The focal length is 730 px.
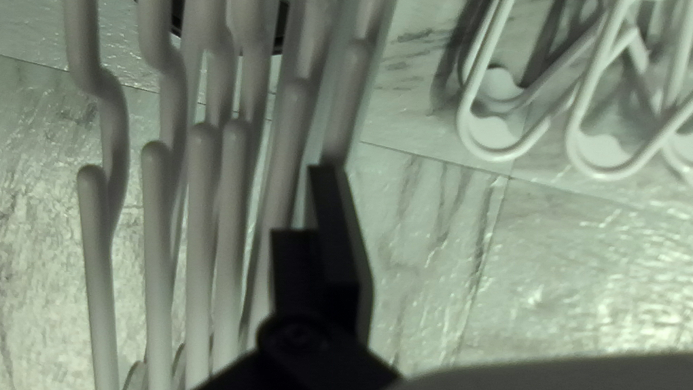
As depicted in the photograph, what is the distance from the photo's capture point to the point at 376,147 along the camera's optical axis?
1.220ft

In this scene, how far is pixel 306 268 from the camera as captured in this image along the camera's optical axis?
129 millimetres

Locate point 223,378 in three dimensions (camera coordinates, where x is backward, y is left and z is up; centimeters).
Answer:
(-10.6, 1.8, -2.6)

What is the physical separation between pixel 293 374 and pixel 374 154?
0.276 m

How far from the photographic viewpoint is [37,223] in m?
0.385

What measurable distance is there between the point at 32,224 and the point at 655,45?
31.8 cm

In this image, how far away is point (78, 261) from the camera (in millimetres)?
388

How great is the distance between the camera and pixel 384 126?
0.370m

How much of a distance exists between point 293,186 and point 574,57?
0.228 meters

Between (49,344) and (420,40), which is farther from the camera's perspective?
(49,344)

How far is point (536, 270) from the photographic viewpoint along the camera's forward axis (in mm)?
378

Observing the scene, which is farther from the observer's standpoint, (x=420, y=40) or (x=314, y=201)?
(x=420, y=40)

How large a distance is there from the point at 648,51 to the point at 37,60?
293 millimetres

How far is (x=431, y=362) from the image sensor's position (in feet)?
1.271

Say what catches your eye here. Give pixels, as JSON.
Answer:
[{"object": "piled hangers", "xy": [605, 151]}]

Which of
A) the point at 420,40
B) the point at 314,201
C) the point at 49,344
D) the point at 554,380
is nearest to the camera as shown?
the point at 554,380

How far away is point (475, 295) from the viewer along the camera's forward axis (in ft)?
1.250

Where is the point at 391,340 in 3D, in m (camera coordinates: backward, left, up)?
(-0.387, -0.022, -0.075)
